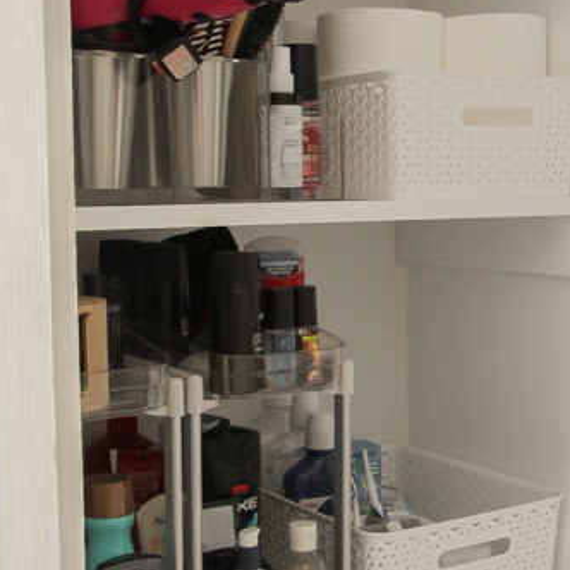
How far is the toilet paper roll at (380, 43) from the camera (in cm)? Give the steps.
Endpoints: (316, 44), (442, 35)
True span ≈ 12.0 cm
Span in pixels = √((442 - 316)² + (44 - 35)²) = 126 px
Focal length ≈ 1180 px
Depth = focal length · true span / span in pixels = 1180 · 12.0 / 126 = 112.4 cm
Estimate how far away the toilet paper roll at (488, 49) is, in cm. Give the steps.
Endpoints: (442, 45), (546, 45)
True span ≈ 10.4 cm
Span in pixels = 546 - 442 = 104 px
Depth = focal length · true span / span in pixels = 1180 · 10.4 / 104 = 118.0 cm
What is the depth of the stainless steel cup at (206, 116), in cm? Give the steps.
Endpoints: (212, 56), (199, 192)
True span ≈ 11.4 cm
Span in pixels = √((212 - 199)² + (192 - 56)²) = 137 px
Depth = focal length · true span / span in pixels = 1180 · 11.4 / 137 = 98.2 cm
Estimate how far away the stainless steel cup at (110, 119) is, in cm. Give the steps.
Endpoints: (110, 50), (110, 191)
True span ≈ 11.2 cm
Span in pixels = 191 - 50 = 141 px
Depth = focal length · true span / span in pixels = 1180 · 11.2 / 141 = 93.7 cm
